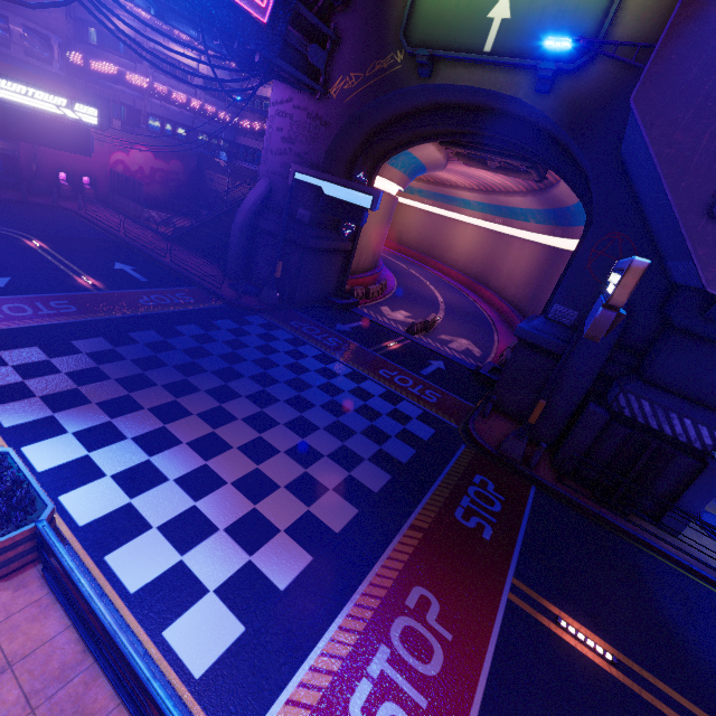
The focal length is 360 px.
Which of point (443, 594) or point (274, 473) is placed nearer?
point (443, 594)

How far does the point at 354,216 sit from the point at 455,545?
13.6 meters

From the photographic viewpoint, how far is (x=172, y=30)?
98.2 feet

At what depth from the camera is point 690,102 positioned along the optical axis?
802cm

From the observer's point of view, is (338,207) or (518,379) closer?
(518,379)

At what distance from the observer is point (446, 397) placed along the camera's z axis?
16.5 meters

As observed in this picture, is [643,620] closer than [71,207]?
Yes

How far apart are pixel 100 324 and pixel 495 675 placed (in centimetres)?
1583

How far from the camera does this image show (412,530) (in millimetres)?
9055

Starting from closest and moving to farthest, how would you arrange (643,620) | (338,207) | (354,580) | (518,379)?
1. (354,580)
2. (643,620)
3. (518,379)
4. (338,207)

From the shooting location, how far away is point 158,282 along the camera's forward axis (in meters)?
19.0

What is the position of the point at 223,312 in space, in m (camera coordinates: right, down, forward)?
(-6.73, -2.26, 17.88)

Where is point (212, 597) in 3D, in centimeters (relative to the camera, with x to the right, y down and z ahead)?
(-262, 431, 643)

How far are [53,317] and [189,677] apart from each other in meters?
13.2

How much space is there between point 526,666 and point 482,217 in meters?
47.9

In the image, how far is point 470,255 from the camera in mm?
48312

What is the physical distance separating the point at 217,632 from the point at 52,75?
1639 inches

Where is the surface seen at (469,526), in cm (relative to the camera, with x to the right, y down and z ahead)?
(303, 458, 974)

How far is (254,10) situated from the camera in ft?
43.3

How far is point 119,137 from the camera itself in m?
30.4

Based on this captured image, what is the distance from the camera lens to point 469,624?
7324 mm

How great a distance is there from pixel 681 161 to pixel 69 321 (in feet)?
62.4

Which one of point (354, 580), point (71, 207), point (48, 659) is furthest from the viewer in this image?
point (71, 207)
